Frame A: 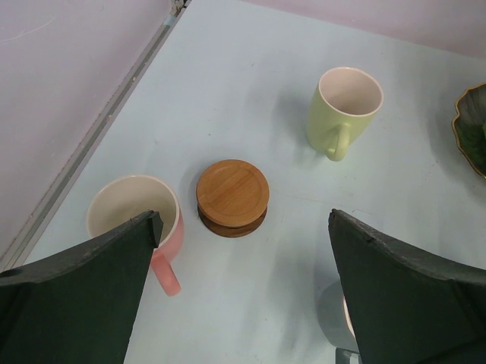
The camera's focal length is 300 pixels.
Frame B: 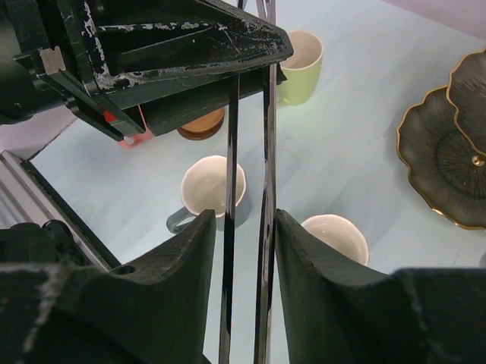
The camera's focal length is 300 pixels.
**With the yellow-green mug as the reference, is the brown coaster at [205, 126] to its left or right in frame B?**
left

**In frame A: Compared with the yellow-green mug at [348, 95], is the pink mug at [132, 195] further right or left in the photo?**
left

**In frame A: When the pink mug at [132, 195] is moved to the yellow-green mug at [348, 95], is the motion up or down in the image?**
up

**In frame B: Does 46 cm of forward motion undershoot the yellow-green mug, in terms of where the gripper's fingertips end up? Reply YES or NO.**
NO

